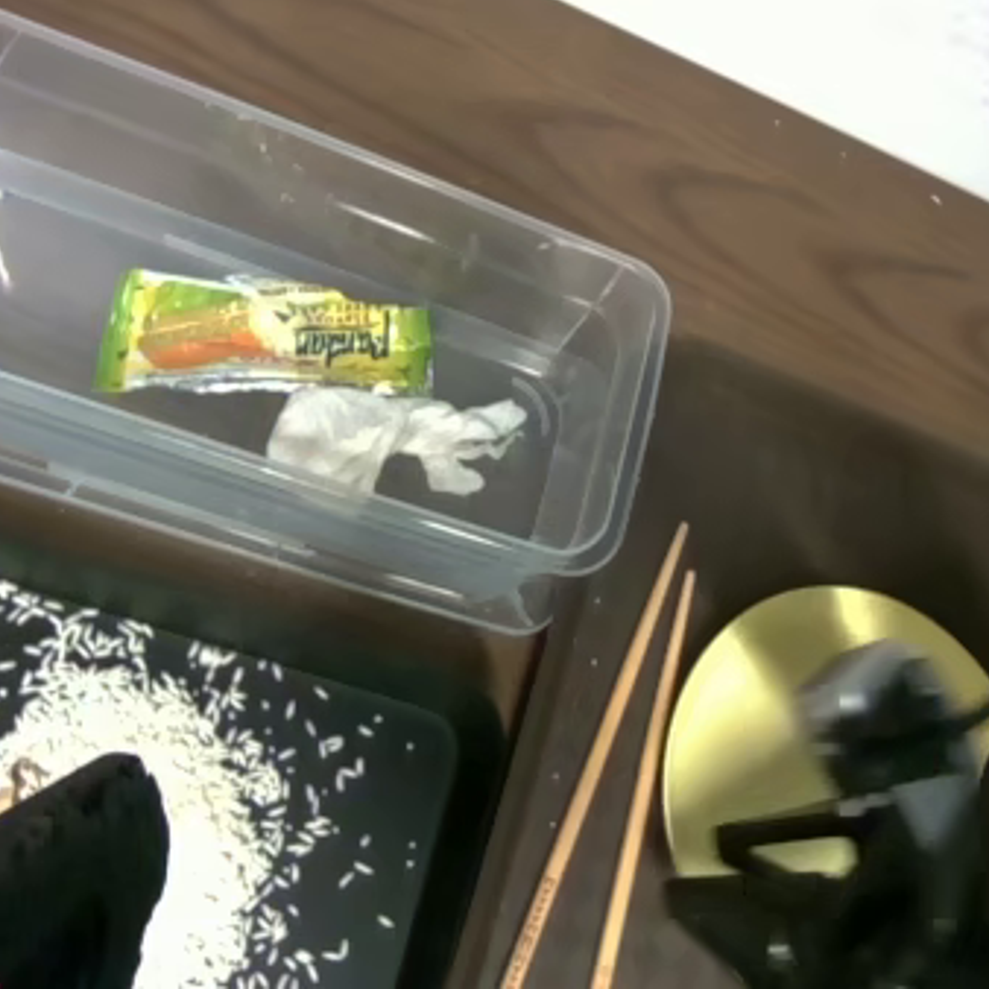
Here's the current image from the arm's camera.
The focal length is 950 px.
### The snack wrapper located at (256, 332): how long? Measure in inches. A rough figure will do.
It's about 5 in long.

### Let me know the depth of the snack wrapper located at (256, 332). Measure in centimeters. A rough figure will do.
It's roughly 41 cm from the lens.

